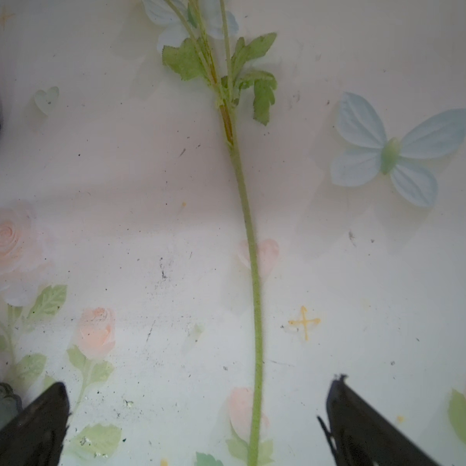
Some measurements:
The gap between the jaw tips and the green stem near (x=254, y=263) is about 15.7 centimetres.
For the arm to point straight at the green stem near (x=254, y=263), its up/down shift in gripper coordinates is 3.4 centimetres down.
